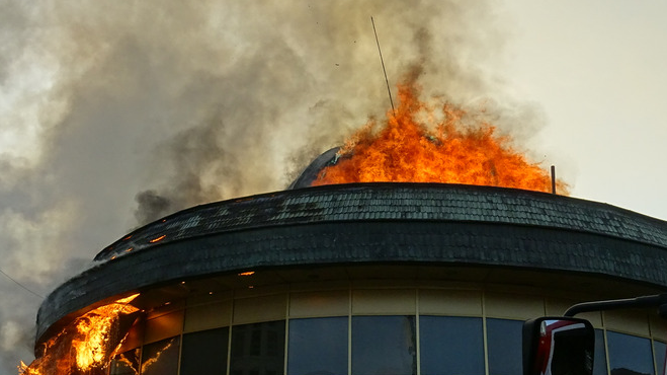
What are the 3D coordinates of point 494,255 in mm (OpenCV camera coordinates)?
(2624, 1113, 14617)

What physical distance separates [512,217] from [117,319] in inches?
303

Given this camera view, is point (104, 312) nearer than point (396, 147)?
Yes

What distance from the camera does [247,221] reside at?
1577cm

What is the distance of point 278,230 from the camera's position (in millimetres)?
15044

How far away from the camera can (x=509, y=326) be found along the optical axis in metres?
14.8

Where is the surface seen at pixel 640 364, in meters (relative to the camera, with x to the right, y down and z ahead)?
(5.17, 2.98, 15.23)

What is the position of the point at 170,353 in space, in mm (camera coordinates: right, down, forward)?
(-2898, 2940, 15876)

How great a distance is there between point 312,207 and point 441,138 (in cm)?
610

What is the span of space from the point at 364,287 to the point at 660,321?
217 inches

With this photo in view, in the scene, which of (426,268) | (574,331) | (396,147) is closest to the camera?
(574,331)

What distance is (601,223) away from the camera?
15670 millimetres

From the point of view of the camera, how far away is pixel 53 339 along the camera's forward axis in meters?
18.8

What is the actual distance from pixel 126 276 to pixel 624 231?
8.97m

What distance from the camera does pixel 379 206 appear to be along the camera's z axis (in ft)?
49.9

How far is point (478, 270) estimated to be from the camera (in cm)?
1475

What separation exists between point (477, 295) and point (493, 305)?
314mm

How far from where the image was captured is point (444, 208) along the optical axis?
597 inches

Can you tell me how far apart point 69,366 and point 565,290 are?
32.7ft

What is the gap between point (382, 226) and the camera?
1478cm

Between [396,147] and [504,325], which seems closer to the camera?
[504,325]

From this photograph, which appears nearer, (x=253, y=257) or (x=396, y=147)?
(x=253, y=257)

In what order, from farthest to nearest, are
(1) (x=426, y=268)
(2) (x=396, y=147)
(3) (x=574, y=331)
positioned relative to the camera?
(2) (x=396, y=147) → (1) (x=426, y=268) → (3) (x=574, y=331)
